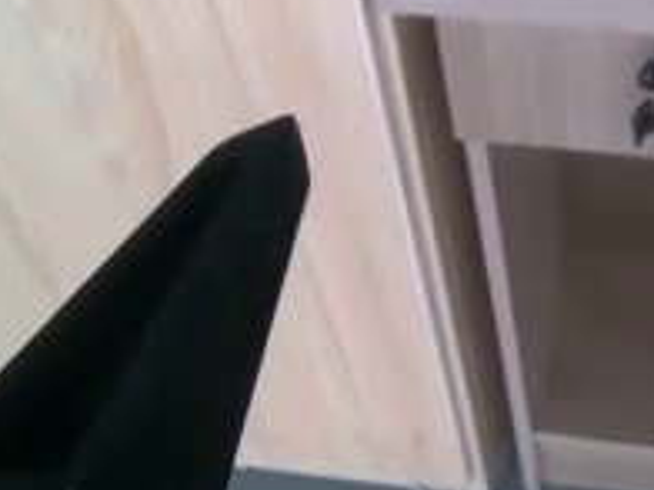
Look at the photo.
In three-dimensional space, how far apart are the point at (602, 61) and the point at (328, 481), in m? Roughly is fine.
around 0.66 m

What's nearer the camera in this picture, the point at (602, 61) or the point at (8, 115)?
the point at (602, 61)

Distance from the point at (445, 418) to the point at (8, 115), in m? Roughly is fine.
around 0.43 m

